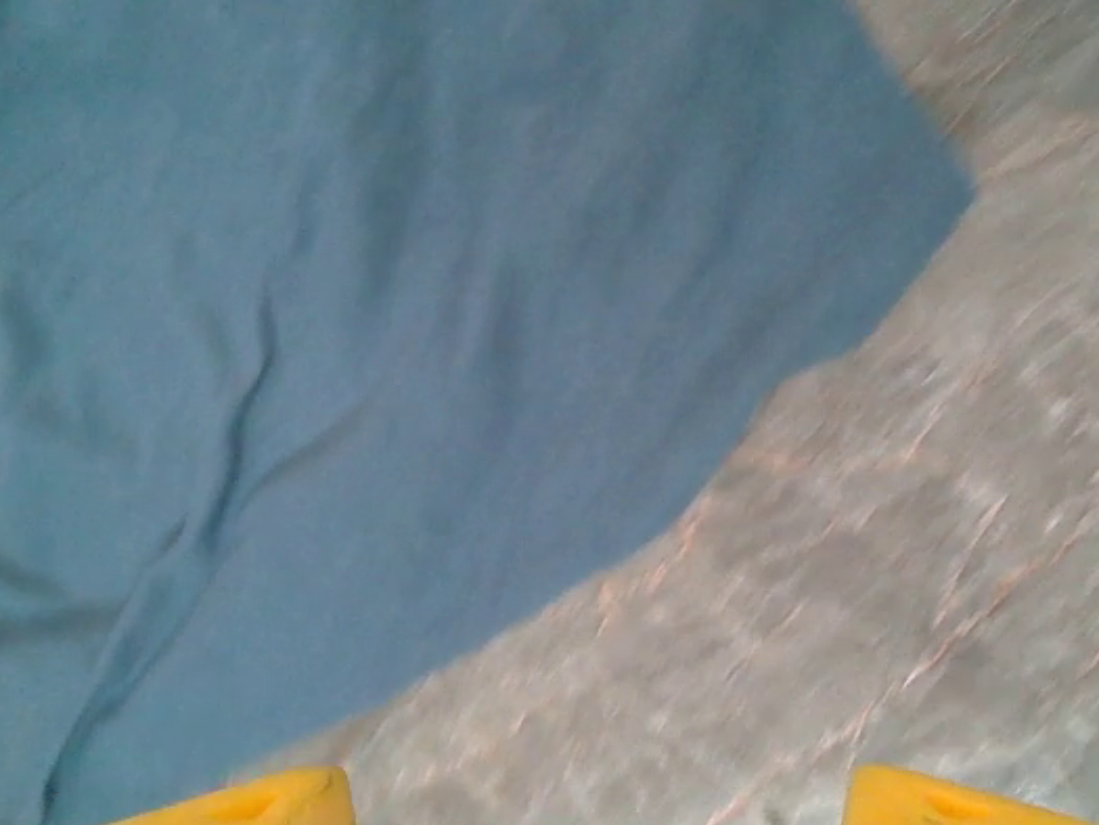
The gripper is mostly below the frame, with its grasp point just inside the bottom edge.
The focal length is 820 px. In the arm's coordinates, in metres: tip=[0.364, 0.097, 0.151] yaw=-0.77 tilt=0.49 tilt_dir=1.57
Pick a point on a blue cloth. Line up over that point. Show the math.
Blue cloth: at (342, 319)
Where the gripper would land: (774, 576)
Gap right in the picture ≈ -0.131 m
Gap up in the picture ≈ 0.072 m
Picture right, in the arm's axes = (cos(yaw), sin(yaw)) = (cos(-0.77), sin(-0.77)) = (0.718, -0.696)
Picture up, in the arm's axes = (-sin(yaw), cos(yaw)) = (0.696, 0.718)
Move = gap right × picture right + gap up × picture up = -0.131 × (0.718, -0.696) + 0.072 × (0.696, 0.718) = (-0.044, 0.143) m
Goal = tip + move = (0.364, 0.097) + (-0.044, 0.143) = (0.320, 0.240) m
Distance to move = √((-0.044)² + 0.143²) = 0.150 m
Lined up already (within 0.02 m)? 0.150 ≥ 0.02, so no
